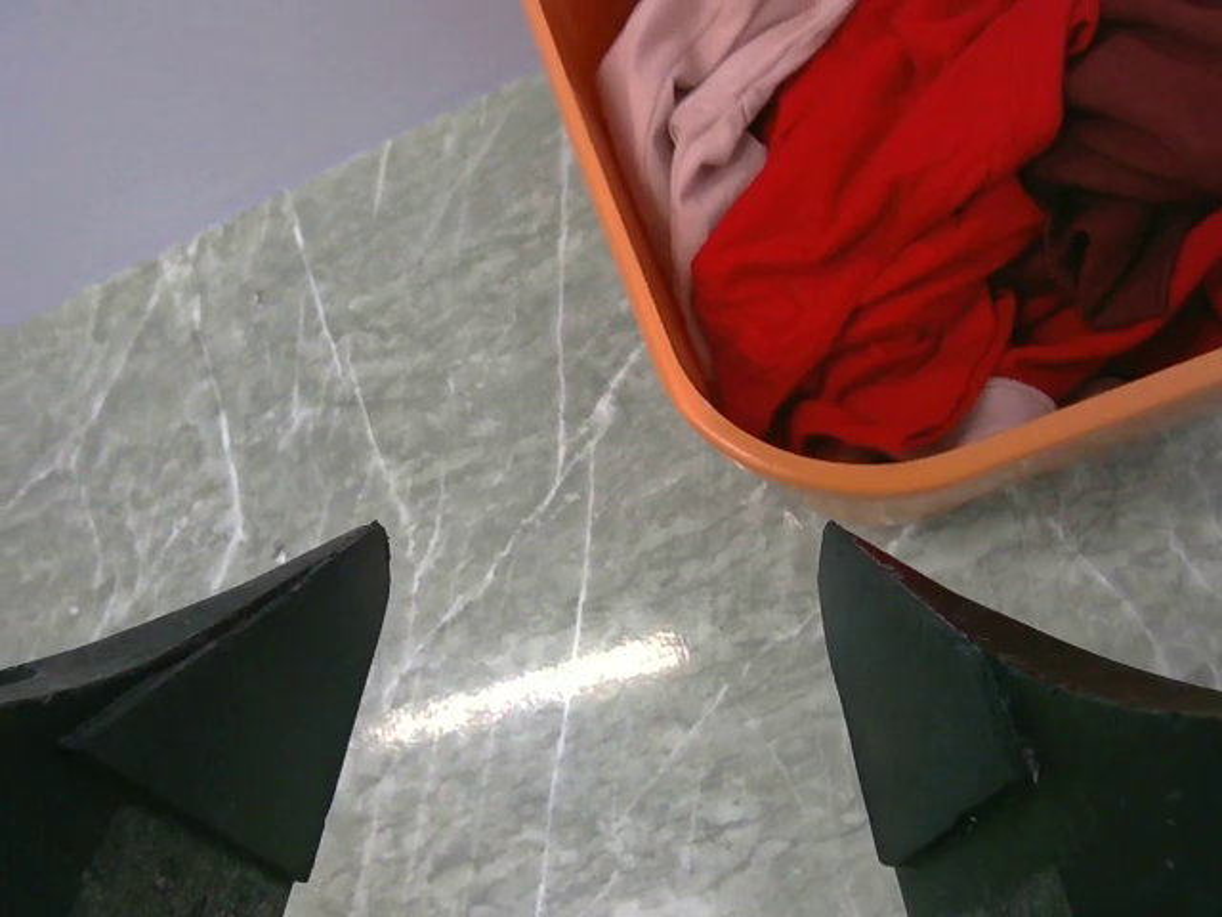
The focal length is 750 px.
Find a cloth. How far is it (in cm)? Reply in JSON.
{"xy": [854, 319], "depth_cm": 26.9}
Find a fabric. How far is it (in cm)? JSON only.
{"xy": [1127, 180], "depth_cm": 23.1}
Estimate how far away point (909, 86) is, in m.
0.27
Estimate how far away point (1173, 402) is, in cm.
20.1
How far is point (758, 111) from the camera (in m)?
0.29
